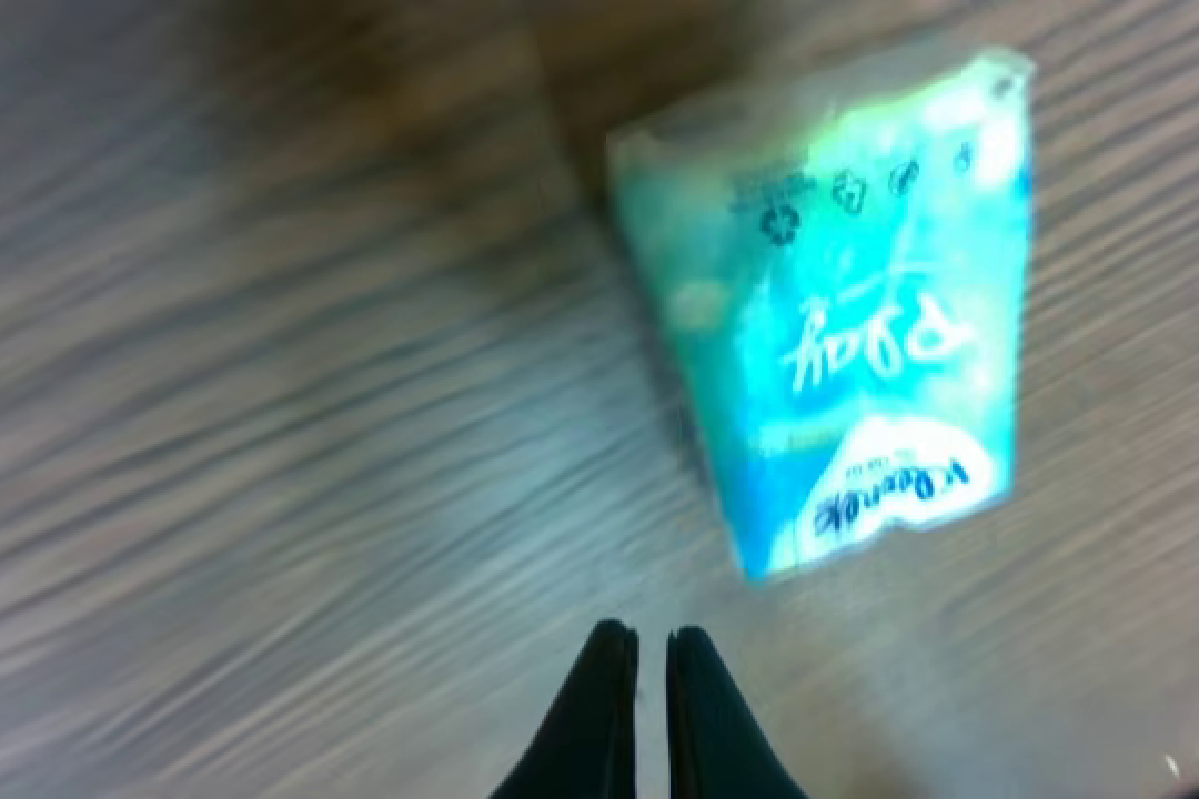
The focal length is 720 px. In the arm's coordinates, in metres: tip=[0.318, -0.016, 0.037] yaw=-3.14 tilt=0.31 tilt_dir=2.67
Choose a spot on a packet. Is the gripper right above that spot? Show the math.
Packet: pixel (822, 189)
Where the gripper would land: (601, 455)
Error right in the picture ≈ 0.023 m
Error up in the picture ≈ 0.056 m
Picture right, in the arm's axes = (cos(yaw), sin(yaw)) = (cos(-3.14), sin(-3.14)) = (-1.000, -0.002)
Picture up, in the arm's axes = (-sin(yaw), cos(yaw)) = (0.002, -1.000)
Move = error right × picture right + error up × picture up = 0.023 × (-1.000, -0.002) + 0.056 × (0.002, -1.000) = (-0.023, -0.056) m
Target = tip + move = (0.318, -0.016) + (-0.023, -0.056) = (0.295, -0.072) m
Distance to move = √((-0.023)² + (-0.056)²) = 0.061 m
Lined up (within 0.02 m)? 0.061 ≥ 0.02, so no
